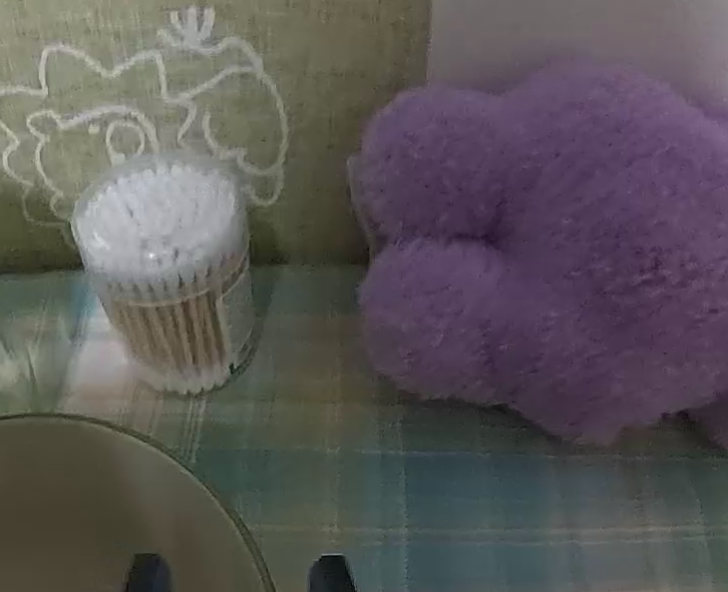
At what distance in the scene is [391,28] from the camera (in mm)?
215

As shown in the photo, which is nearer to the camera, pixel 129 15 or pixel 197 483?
pixel 197 483

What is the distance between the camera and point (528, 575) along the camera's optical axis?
0.610 feet

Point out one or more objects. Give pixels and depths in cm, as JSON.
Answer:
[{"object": "plaid-covered bench", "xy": [542, 535], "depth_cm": 19.6}, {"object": "purple plush toy", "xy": [601, 256], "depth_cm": 19.0}]

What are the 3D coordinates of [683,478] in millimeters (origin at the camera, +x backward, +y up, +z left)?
(-216, -64, -132)

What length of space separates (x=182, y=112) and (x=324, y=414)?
0.131 m

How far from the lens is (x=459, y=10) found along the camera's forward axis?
21.0 cm

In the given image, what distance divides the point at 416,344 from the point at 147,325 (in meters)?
0.091

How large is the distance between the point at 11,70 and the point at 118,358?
13.0 cm

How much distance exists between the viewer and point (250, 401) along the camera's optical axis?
0.226m

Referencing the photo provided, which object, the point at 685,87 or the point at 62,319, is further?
the point at 62,319

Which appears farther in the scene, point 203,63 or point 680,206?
point 203,63

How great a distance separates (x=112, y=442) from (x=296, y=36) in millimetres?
159

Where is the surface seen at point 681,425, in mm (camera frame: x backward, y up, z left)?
(-234, -47, -138)

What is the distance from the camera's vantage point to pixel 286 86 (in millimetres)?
229

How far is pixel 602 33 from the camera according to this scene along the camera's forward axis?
215 millimetres

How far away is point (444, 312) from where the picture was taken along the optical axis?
20.2 centimetres

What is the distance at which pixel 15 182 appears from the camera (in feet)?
0.797
